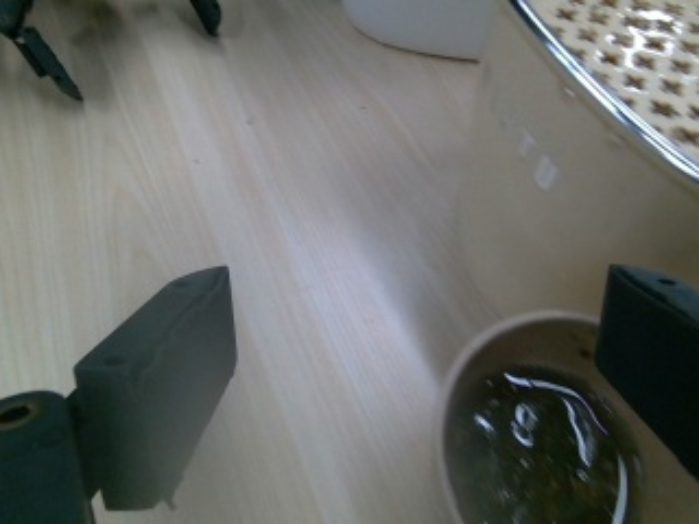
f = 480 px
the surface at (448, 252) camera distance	23.5 centimeters
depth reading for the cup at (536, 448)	14.6 centimeters
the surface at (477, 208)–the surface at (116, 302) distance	17.2 centimeters
